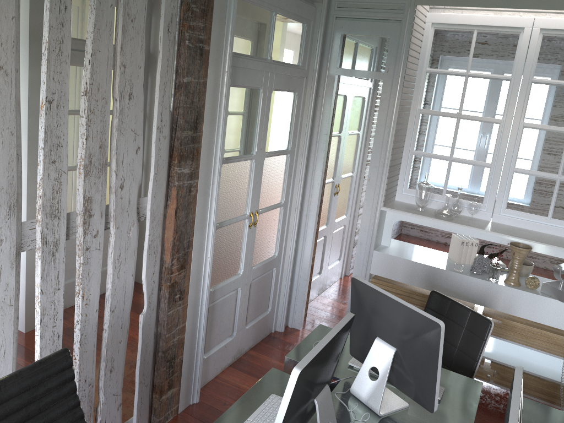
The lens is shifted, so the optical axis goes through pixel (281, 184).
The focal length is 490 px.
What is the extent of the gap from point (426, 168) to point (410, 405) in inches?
83.3

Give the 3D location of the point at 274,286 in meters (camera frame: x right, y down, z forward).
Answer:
(-0.06, 0.82, 3.91)

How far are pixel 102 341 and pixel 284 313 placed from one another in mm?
1948

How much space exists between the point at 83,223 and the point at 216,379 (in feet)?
5.76

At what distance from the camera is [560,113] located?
3.36 metres

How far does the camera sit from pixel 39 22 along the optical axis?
10.6 ft

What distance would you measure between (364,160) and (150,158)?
2.24 metres

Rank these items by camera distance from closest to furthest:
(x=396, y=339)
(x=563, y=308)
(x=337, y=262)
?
1. (x=396, y=339)
2. (x=563, y=308)
3. (x=337, y=262)

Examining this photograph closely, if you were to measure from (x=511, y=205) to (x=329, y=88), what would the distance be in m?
1.60

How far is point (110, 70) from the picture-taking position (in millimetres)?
2040

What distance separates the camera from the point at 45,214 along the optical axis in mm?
1902

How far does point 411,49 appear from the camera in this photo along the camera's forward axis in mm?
3513

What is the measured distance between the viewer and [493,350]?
355cm

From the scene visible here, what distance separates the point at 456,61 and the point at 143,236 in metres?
3.09

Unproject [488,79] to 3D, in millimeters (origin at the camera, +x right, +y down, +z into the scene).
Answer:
(1500, -761, 3545)

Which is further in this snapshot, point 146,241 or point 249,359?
point 249,359

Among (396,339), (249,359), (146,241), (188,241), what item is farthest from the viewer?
(249,359)

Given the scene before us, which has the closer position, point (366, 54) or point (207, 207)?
point (207, 207)

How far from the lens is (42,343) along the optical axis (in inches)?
79.3

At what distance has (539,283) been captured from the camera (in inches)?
130

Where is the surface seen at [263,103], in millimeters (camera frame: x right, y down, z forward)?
(-121, -529, 3186)

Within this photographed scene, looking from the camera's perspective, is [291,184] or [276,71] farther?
[291,184]

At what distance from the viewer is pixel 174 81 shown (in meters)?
2.42
